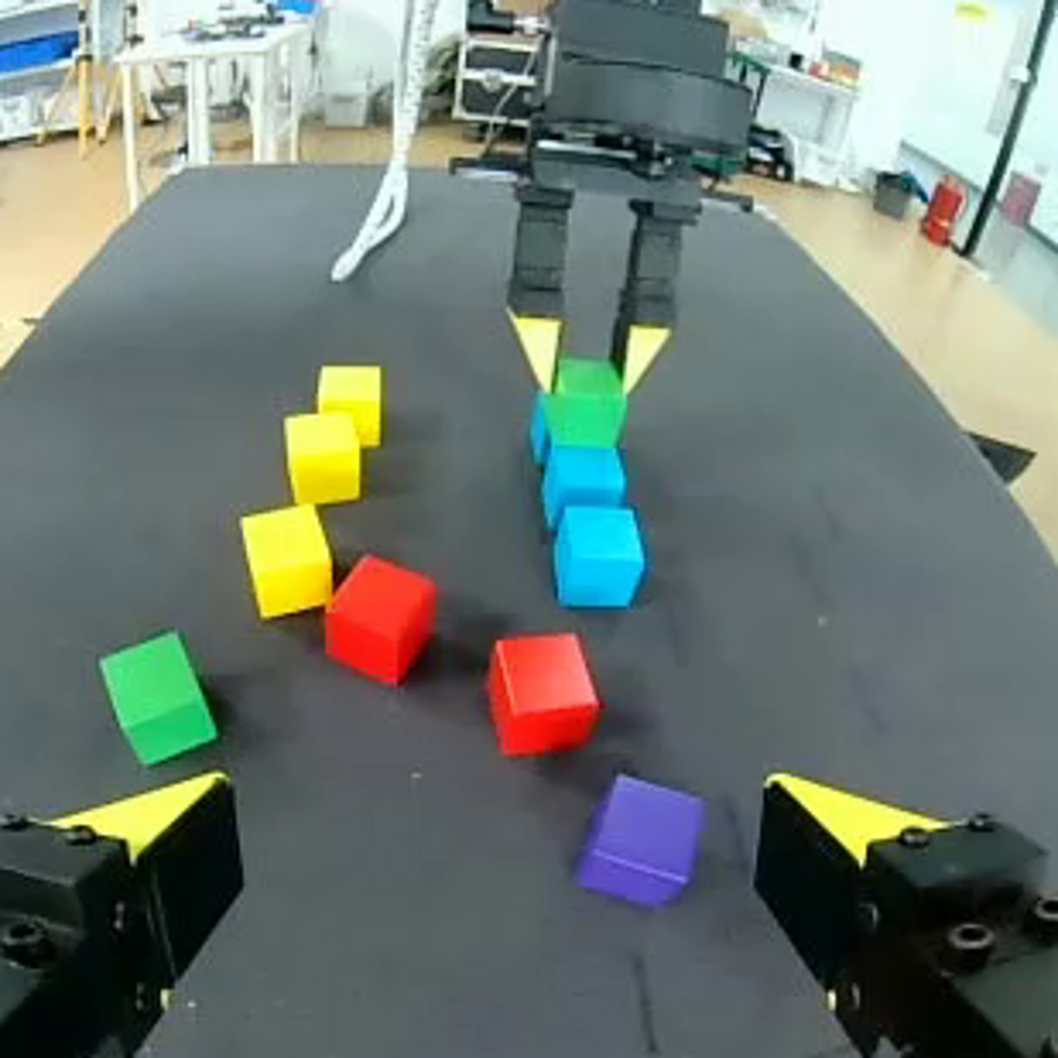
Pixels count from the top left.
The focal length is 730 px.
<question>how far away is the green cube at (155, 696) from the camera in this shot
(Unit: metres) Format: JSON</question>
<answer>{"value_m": 0.207}</answer>
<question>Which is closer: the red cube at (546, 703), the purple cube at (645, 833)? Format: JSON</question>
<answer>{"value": "purple cube"}</answer>
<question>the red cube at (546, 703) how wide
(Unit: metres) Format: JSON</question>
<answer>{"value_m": 0.033}</answer>
